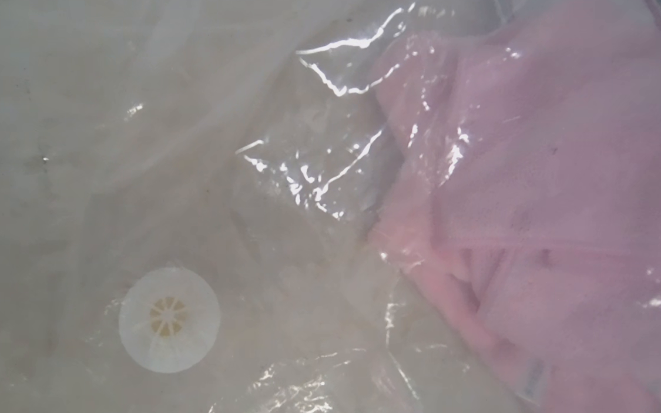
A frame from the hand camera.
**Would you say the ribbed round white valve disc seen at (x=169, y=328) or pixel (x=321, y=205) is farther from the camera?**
Pixel (x=321, y=205) sits farther back.

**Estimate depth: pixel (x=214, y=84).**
Approximately 26.6 cm.

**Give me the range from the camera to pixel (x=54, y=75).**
Somewhere near 23.7 cm.

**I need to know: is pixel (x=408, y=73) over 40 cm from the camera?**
no

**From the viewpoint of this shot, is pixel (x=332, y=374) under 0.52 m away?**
yes

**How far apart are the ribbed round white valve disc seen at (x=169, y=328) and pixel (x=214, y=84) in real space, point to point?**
Approximately 15.3 cm.

